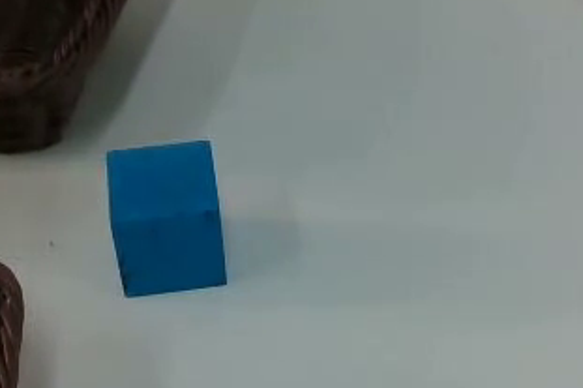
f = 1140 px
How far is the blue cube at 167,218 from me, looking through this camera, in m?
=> That's 0.50 meters.
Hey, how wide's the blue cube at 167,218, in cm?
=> Close to 5 centimeters.
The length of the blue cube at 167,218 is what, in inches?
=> About 3 inches.
